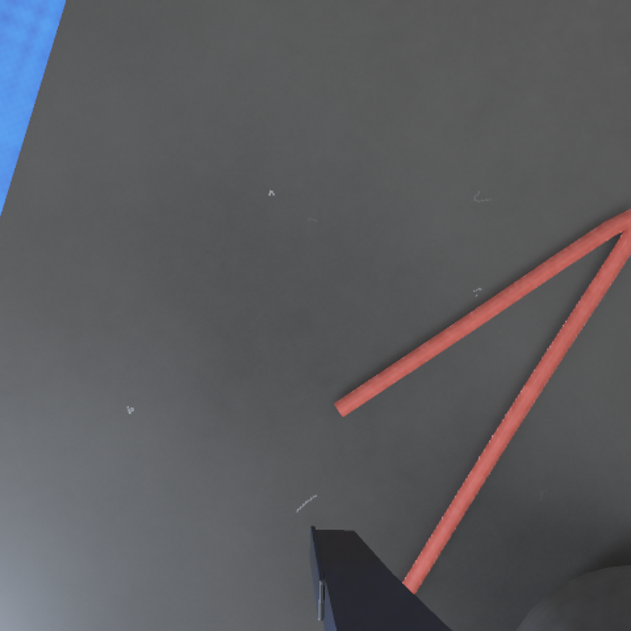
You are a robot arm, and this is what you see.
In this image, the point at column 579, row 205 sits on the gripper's right.
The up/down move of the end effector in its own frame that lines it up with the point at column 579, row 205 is 4.3 cm up.
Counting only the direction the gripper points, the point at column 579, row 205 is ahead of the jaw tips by 14.4 cm.
